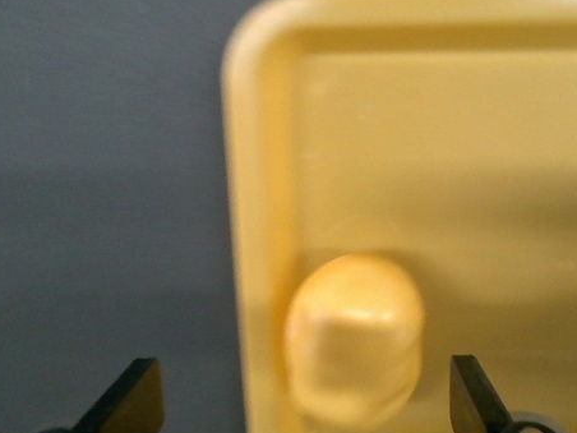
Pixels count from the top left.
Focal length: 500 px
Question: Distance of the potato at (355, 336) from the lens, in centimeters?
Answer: 21.2 centimeters

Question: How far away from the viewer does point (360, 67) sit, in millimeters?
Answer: 237 millimeters

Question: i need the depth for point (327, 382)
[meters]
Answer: 0.220 meters

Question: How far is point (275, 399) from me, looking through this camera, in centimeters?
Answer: 26.8 centimeters

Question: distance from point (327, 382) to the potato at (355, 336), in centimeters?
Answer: 2.6 centimeters

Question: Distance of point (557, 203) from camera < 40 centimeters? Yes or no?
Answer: yes

